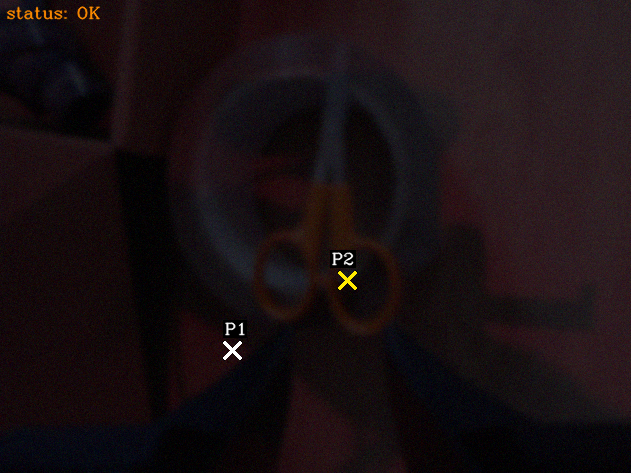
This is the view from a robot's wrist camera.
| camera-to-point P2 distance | 0.155 m |
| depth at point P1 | 0.230 m |
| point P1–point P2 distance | 0.102 m |
